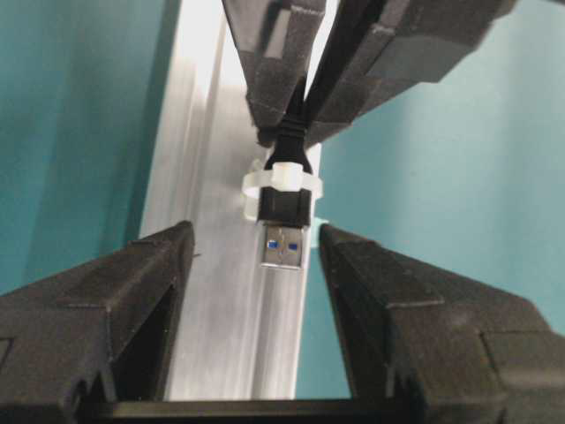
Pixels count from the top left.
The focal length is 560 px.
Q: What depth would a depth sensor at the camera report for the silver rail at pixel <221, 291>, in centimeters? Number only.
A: 19.2
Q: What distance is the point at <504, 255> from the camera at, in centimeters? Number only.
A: 23.2
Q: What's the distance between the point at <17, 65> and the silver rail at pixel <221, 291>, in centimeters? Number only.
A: 12.6
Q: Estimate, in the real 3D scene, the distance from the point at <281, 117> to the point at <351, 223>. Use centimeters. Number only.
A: 9.0
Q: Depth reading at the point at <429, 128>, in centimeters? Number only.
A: 24.0
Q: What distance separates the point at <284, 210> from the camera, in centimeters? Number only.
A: 15.6
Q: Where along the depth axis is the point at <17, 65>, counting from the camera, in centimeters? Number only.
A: 22.6
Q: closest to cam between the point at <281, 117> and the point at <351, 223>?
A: point at <281, 117>
